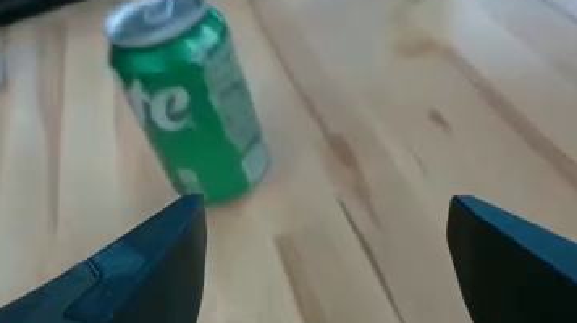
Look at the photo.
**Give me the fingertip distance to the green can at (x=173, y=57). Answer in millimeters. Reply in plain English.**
Measured at the fingertips, my distance to the green can at (x=173, y=57) is 168 millimeters.

